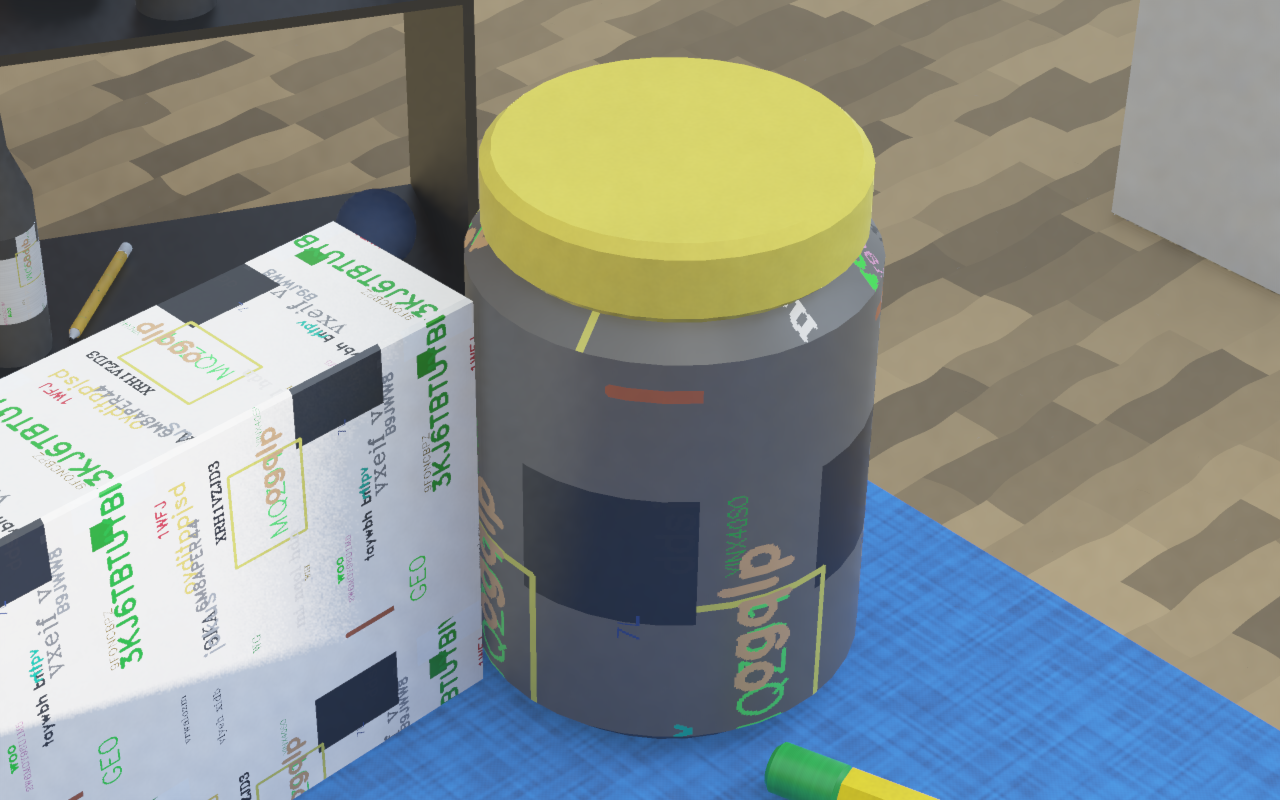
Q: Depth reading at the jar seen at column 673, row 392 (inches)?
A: Roughly 16.9 inches.
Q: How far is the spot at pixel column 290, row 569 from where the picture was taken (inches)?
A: Roughly 17.2 inches.
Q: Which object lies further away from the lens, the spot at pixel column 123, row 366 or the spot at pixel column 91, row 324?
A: The spot at pixel column 91, row 324.
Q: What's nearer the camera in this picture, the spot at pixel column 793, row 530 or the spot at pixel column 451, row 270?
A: The spot at pixel column 793, row 530.
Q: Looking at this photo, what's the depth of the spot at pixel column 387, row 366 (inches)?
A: Roughly 17.1 inches.
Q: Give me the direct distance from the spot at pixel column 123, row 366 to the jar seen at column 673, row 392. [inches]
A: Roughly 3.5 inches.
